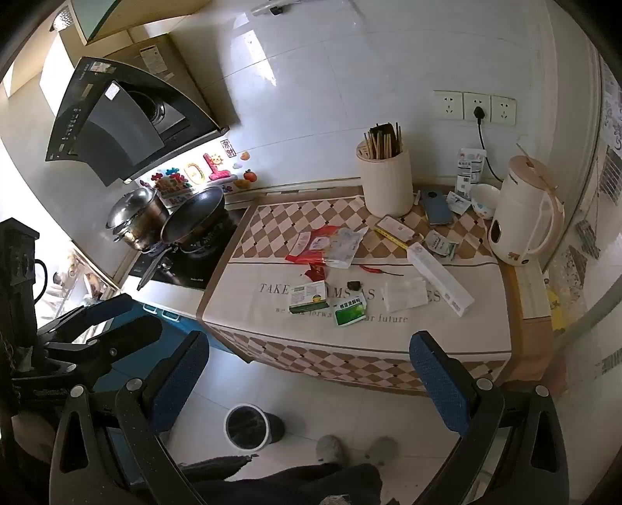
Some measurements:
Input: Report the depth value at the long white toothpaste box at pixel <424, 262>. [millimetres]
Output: The long white toothpaste box at pixel <424, 262> has a depth from the camera of 503 millimetres.
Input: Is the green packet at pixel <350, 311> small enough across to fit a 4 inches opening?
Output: Yep
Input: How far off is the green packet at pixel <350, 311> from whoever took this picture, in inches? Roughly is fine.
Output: The estimated depth of the green packet at pixel <350, 311> from the camera is 21 inches.
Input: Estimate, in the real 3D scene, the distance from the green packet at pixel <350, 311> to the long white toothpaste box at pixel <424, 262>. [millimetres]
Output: The estimated distance from the long white toothpaste box at pixel <424, 262> to the green packet at pixel <350, 311> is 203 millimetres.
